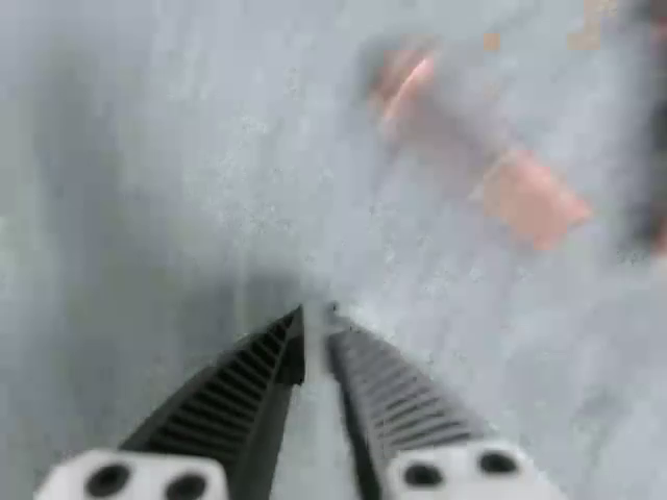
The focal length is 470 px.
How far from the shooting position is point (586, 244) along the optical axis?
18.8 centimetres

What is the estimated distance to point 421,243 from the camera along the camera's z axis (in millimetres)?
205

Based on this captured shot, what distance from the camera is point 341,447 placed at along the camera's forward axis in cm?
18.3

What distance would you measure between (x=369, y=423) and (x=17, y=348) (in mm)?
219

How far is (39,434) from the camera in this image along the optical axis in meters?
0.215

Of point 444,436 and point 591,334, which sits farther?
point 591,334

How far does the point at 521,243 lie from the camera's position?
0.195 m

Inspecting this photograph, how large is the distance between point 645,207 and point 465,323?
85 mm

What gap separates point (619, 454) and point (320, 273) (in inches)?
4.99

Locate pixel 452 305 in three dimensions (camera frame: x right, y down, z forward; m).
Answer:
(0.049, 0.023, 0.192)

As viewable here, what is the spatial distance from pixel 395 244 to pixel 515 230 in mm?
50

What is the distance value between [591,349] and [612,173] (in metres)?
0.075

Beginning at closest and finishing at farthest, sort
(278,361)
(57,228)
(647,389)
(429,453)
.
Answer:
(429,453)
(278,361)
(647,389)
(57,228)

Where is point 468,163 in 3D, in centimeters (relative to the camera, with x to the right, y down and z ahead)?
(6.3, -4.0, 22.0)

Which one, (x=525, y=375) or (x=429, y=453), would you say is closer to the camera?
(x=429, y=453)

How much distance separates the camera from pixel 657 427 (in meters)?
0.160

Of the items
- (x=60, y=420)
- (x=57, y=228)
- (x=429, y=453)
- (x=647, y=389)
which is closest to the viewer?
(x=429, y=453)

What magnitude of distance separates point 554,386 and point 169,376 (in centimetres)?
15.4

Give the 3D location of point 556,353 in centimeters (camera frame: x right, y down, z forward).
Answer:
(8.3, 3.9, 17.7)

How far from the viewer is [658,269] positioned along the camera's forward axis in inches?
7.04

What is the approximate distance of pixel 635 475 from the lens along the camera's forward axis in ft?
0.512

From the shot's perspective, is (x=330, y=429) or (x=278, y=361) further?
(x=330, y=429)

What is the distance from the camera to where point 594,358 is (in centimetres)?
17.2
